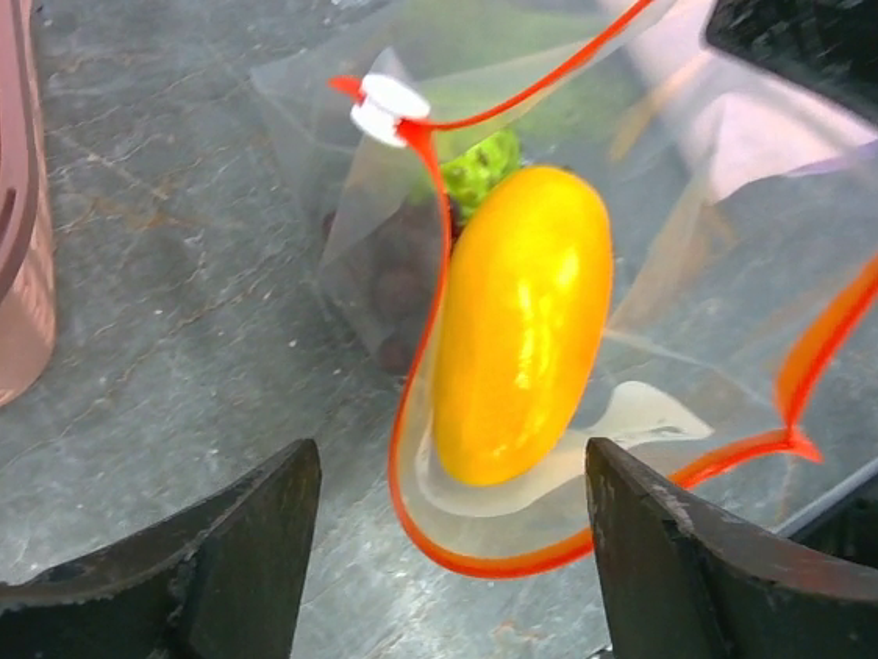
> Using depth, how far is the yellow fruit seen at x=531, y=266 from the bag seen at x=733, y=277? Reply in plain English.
A string stretched from the yellow fruit seen at x=531, y=266 to the bag seen at x=733, y=277 would measure 11.3 in.
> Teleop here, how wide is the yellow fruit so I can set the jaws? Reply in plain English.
The width of the yellow fruit is 2.3 in.
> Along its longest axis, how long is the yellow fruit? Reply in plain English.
The physical length of the yellow fruit comes to roughly 4.5 in.
